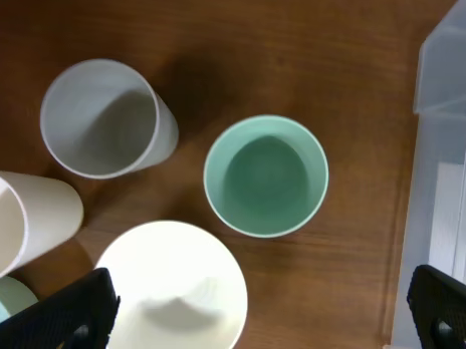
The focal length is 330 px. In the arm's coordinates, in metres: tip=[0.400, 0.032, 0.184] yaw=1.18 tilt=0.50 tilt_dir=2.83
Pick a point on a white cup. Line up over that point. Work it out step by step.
White cup: at (107, 122)
Spot straight below the gripper: (271, 229)
Gap right in the picture ≈ -0.138 m
Gap up in the picture ≈ 0.078 m
Picture right, in the arm's axes = (cos(yaw), sin(yaw)) = (cos(1.18), sin(1.18)) = (0.381, 0.925)
Picture up, in the arm's axes = (-sin(yaw), cos(yaw)) = (-0.925, 0.381)
Move = gap right · picture right + gap up · picture up = -0.138 · (0.381, 0.925) + 0.078 · (-0.925, 0.381) = (-0.125, -0.098) m
New position = tip + move = (0.400, 0.032) + (-0.125, -0.098) = (0.275, -0.066) m
Distance to move = √((-0.125)² + (-0.098)²) = 0.159 m
Lined up before the move (within 0.02 m)? 0.159 ≥ 0.02, so no
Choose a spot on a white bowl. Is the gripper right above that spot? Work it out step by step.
White bowl: at (177, 275)
Spot straight below the gripper: (271, 229)
Gap right in the picture ≈ -0.084 m
Gap up in the picture ≈ -0.053 m
Picture right, in the arm's axes = (cos(yaw), sin(yaw)) = (cos(1.18), sin(1.18)) = (0.381, 0.925)
Picture up, in the arm's axes = (-sin(yaw), cos(yaw)) = (-0.925, 0.381)
Move = gap right · picture right + gap up · picture up = -0.084 · (0.381, 0.925) + (-0.053) · (-0.925, 0.381) = (0.017, -0.098) m
New position = tip + move = (0.400, 0.032) + (0.017, -0.098) = (0.417, -0.066) m
Distance to move = √(0.017² + (-0.098)²) = 0.099 m
Lined up (within 0.02 m)? 0.099 ≥ 0.02, so no
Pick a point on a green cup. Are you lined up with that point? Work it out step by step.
Green cup: at (266, 163)
Spot straight below the gripper: (271, 229)
Gap right in the picture ≈ -0.006 m
Gap up in the picture ≈ 0.047 m
Picture right, in the arm's axes = (cos(yaw), sin(yaw)) = (cos(1.18), sin(1.18)) = (0.381, 0.925)
Picture up, in the arm's axes = (-sin(yaw), cos(yaw)) = (-0.925, 0.381)
Move = gap right · picture right + gap up · picture up = -0.006 · (0.381, 0.925) + 0.047 · (-0.925, 0.381) = (-0.046, 0.012) m
New position = tip + move = (0.400, 0.032) + (-0.046, 0.012) = (0.354, 0.044) m
Distance to move = √((-0.046)² + 0.012²) = 0.048 m
Lined up (within 0.02 m)? 0.048 ≥ 0.02, so no
